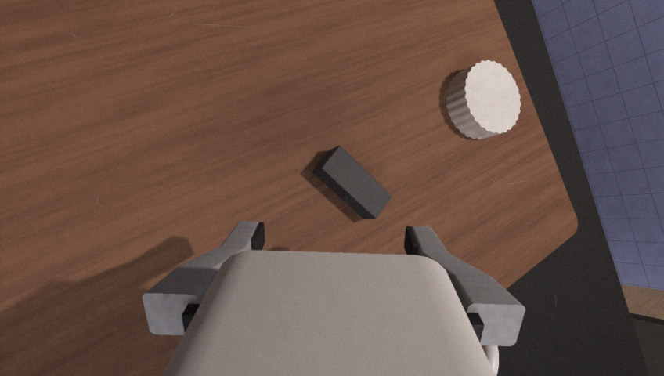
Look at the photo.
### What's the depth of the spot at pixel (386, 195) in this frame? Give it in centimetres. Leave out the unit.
23.2

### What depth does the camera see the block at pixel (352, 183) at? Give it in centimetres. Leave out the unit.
22.3

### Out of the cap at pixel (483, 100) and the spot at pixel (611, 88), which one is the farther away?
spot at pixel (611, 88)

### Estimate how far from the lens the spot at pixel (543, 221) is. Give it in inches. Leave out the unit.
12.4

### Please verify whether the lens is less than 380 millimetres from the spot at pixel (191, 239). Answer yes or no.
Yes

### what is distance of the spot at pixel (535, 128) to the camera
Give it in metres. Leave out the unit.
0.320

